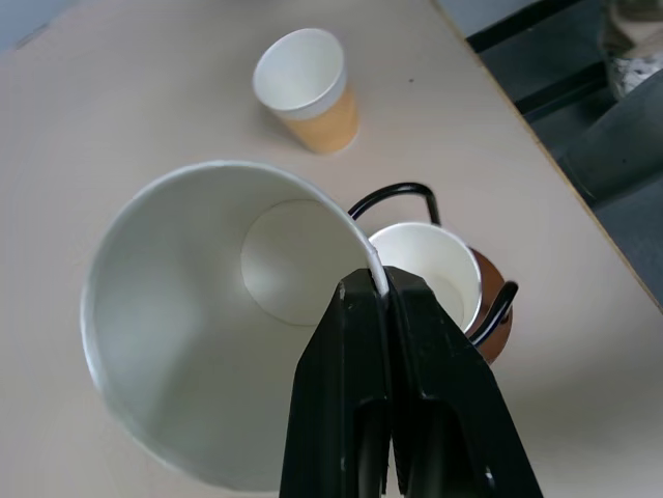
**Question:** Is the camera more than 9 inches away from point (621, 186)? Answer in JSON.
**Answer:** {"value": true}

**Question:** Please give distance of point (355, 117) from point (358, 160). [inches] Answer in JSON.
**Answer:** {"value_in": 1.4}

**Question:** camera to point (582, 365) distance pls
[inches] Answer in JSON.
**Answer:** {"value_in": 10.6}

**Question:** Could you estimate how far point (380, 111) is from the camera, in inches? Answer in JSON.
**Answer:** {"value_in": 14.4}

